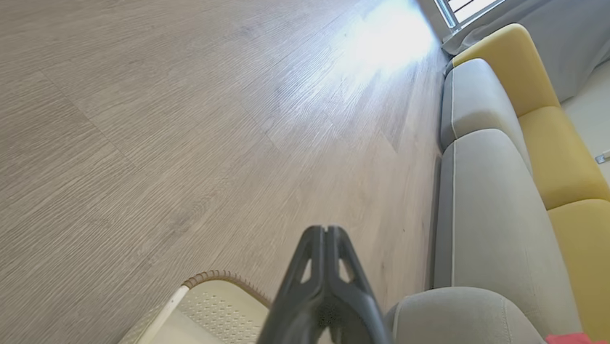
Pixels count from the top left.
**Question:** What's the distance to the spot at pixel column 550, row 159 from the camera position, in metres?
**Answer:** About 2.007 metres.

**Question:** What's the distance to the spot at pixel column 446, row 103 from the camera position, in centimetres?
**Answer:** About 219.5 centimetres.

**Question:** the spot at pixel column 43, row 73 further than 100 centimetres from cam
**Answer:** No.

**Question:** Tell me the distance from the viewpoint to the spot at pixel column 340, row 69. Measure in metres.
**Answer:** About 1.328 metres.

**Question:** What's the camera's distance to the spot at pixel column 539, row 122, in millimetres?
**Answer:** About 2420 millimetres.

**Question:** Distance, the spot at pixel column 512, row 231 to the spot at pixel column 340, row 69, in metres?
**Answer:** About 0.813 metres.

